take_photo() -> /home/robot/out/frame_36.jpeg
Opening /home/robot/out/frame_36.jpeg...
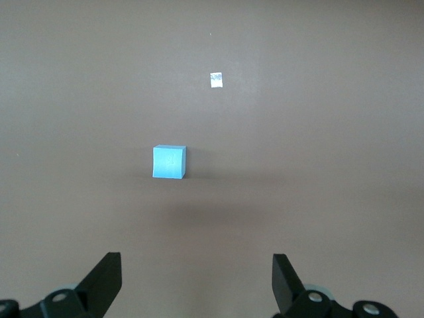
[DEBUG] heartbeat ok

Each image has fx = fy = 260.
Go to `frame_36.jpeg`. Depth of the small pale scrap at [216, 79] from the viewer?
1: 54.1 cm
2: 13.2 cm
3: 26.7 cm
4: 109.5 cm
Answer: 1
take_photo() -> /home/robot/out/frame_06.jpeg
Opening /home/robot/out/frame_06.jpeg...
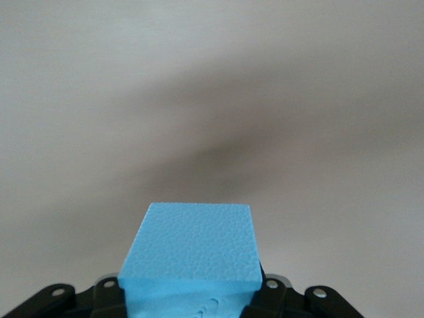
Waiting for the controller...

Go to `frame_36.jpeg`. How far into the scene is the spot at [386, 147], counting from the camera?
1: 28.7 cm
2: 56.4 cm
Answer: 2
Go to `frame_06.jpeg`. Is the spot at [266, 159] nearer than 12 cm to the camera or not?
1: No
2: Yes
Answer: 1
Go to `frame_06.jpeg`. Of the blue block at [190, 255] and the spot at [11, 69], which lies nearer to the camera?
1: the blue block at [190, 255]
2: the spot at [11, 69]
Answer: 1
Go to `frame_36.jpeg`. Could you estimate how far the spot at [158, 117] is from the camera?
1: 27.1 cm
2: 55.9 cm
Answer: 2
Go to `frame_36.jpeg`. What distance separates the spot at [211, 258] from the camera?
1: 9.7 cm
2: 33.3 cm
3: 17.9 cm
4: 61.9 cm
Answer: 4
